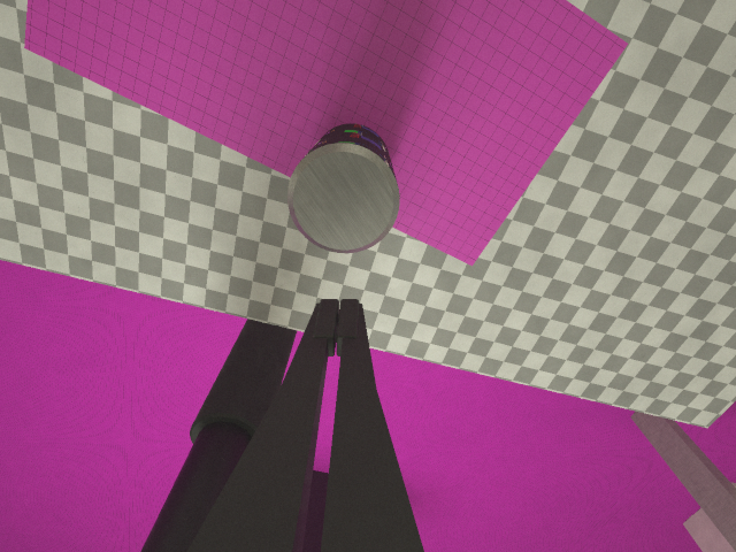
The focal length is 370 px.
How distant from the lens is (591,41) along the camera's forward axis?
282mm

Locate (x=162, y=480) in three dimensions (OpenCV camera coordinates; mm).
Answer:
(-985, 980, 1788)

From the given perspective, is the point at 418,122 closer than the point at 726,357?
Yes

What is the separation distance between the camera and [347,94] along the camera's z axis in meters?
0.299

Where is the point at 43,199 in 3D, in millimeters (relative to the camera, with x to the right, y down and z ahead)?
(-296, -70, 340)

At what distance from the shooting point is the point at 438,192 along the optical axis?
0.335m

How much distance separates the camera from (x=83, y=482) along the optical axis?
1.799m

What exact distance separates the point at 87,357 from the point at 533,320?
1.663 meters

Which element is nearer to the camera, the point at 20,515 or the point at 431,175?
the point at 431,175

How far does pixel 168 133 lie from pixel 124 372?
1499 millimetres

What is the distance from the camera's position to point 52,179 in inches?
13.06

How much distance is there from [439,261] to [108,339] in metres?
1.501

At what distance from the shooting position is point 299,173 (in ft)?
0.682

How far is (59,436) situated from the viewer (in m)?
1.652

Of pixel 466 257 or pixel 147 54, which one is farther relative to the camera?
pixel 466 257

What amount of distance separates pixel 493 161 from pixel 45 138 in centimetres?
38.3

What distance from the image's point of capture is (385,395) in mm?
1530
